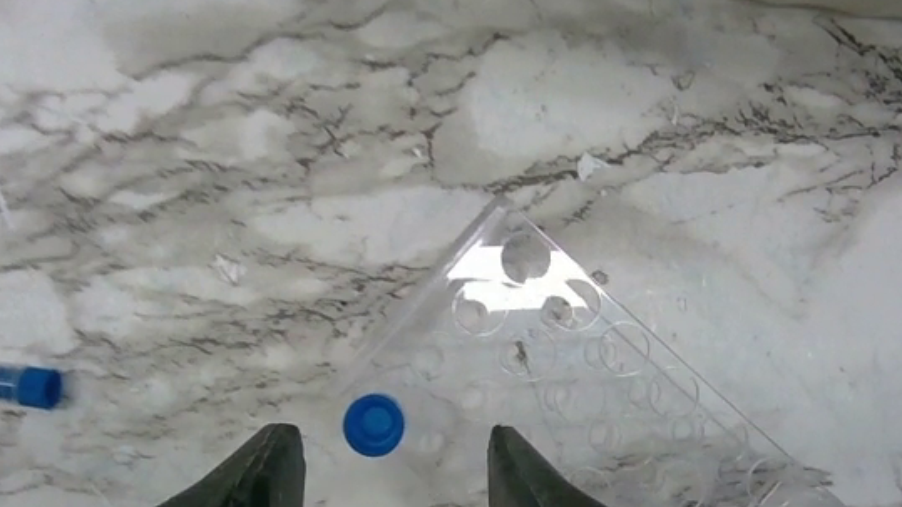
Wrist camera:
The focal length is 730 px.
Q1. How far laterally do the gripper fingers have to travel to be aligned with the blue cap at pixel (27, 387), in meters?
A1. It comes to 0.116 meters to the left.

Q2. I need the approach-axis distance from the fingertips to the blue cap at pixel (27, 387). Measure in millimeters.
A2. Still 54 millimeters.

